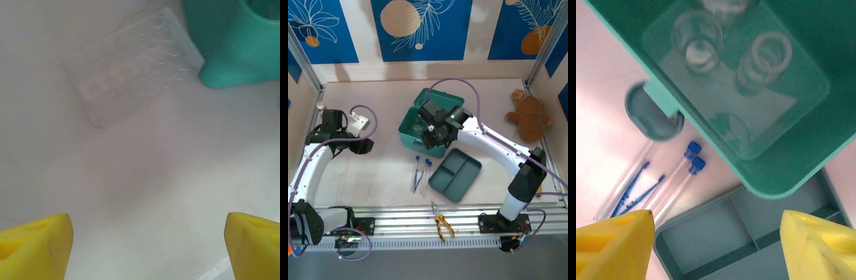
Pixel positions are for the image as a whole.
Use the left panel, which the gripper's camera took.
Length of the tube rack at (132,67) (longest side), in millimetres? Around 148 millimetres.
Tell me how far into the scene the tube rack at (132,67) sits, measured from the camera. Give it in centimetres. Around 27.1 centimetres.
